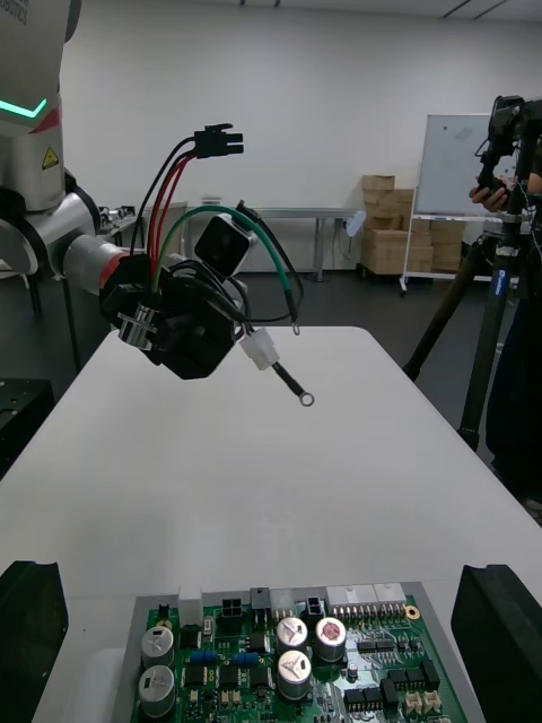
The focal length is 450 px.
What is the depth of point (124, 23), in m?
4.40
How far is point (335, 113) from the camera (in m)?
4.83
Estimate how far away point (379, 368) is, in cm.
103.7
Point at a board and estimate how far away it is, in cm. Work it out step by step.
Location: (448, 166)
Opposite edges: (450, 215), (453, 115)
Size in the image = √((453 − 450)² + (215 − 115)²) = 100 px
True size ≈ 87.7 cm
Distance = focal length × true size / size in the image = 450 × 87.7 / 100 = 394.6 cm
